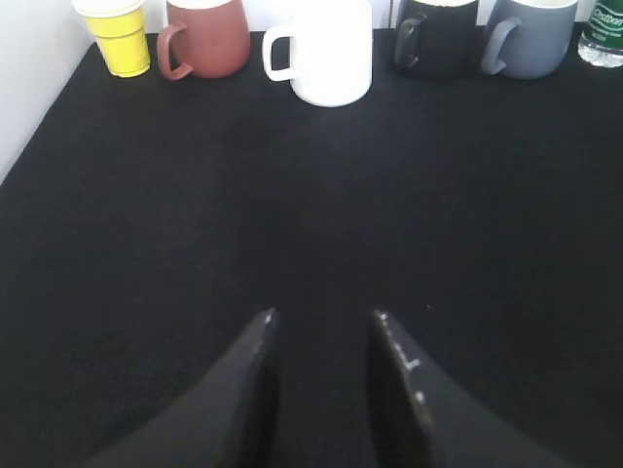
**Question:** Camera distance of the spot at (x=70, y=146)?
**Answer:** 444 mm

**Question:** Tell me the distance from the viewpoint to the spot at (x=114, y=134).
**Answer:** 458 mm

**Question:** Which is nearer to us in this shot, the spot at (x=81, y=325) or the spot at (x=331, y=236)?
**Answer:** The spot at (x=81, y=325)

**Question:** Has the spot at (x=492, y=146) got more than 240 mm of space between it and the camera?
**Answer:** Yes

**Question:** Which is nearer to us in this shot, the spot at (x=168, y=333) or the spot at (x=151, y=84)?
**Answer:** The spot at (x=168, y=333)

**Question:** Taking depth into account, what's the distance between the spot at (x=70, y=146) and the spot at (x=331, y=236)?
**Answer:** 263 mm

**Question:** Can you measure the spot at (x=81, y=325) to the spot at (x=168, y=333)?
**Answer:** 58 mm

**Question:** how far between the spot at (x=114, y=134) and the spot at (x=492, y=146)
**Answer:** 351 mm

